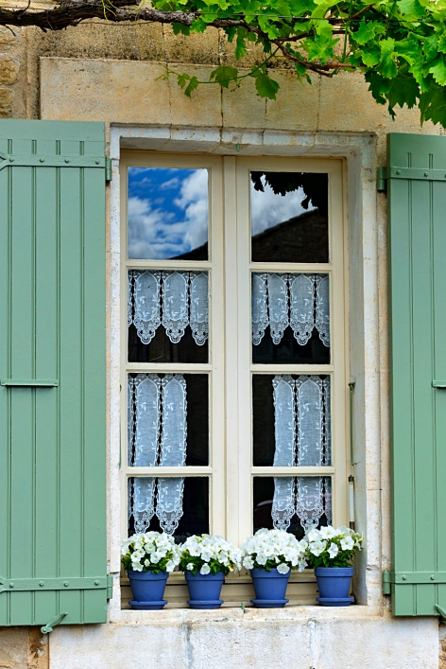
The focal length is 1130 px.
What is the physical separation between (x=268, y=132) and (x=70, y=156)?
0.71 meters

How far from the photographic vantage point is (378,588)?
3888 mm

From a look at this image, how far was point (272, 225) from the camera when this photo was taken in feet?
13.6

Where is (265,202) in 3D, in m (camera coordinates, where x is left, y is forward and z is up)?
(-0.16, 4.17, 0.49)

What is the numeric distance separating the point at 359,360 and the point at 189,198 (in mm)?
854

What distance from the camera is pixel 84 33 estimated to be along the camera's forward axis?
3920 millimetres

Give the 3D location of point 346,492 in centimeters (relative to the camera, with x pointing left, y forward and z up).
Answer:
(-45, 409, -57)

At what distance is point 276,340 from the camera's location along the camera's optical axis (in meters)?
4.11

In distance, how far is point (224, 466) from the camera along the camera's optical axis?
4037 millimetres

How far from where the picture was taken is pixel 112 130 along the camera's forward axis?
154 inches

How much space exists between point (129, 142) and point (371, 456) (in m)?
1.39

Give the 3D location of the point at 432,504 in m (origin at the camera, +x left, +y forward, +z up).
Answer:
(-0.72, 3.86, -0.58)

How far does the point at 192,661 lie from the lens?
373cm

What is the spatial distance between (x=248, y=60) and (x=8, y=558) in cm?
190

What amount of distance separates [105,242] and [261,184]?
2.31ft

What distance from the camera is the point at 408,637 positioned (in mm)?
3852

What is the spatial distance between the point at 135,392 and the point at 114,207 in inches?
25.9

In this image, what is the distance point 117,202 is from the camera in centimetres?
390
